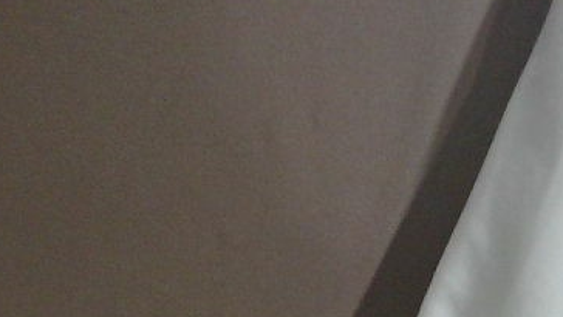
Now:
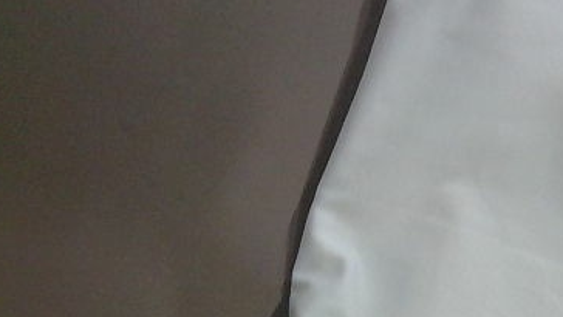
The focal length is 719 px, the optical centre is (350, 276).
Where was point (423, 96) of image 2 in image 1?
out of view
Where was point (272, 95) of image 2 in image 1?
out of view
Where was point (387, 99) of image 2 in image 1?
out of view
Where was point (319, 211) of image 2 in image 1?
out of view
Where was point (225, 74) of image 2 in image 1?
out of view
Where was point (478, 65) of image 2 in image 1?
out of view
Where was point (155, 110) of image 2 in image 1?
out of view
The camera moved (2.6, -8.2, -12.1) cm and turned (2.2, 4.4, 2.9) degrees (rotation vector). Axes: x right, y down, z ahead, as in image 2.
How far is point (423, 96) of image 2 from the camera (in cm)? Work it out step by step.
In image 1: out of view, so can't triangulate
Depth ~ 32.8 cm
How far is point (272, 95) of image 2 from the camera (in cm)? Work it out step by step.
In image 1: out of view, so can't triangulate
Depth ~ 31.9 cm
